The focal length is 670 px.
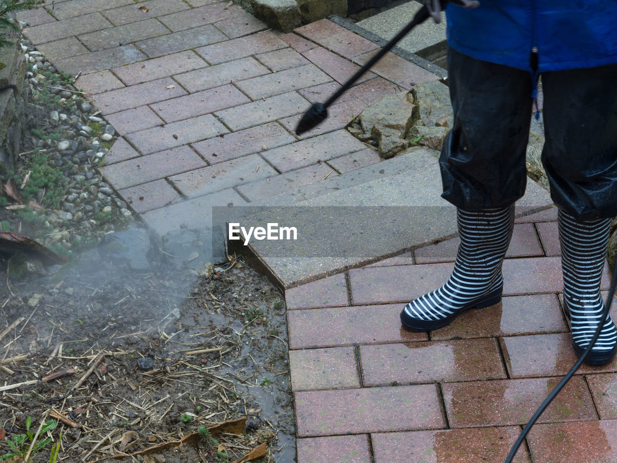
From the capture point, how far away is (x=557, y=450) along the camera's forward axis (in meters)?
1.89

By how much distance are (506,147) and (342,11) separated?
327cm

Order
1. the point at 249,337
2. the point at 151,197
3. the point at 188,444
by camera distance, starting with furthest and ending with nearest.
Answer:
the point at 151,197 > the point at 249,337 > the point at 188,444

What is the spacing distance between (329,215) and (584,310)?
1096mm

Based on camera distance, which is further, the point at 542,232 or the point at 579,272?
the point at 542,232

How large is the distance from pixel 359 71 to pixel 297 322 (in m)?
0.95

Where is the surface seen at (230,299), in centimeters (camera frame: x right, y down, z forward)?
(-30, 26, 257)

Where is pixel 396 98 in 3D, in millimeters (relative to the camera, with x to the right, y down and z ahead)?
(494, -743, 3733)

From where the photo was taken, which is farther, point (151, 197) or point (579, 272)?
point (151, 197)

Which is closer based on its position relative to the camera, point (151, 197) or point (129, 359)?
point (129, 359)

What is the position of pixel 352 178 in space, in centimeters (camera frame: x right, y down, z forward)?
(21, -25, 317)

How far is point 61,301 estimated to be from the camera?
8.24 feet

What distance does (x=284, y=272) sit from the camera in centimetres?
257

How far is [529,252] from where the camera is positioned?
2.59m

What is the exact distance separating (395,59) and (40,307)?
8.79 feet

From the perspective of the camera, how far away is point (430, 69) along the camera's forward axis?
406cm

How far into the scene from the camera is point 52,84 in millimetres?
4065

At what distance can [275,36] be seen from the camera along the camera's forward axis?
14.9 ft

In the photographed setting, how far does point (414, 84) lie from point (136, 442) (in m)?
2.67

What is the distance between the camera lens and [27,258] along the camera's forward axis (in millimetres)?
2640

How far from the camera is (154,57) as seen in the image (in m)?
4.32

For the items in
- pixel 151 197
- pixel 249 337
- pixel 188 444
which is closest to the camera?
pixel 188 444

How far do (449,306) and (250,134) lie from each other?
1718 millimetres
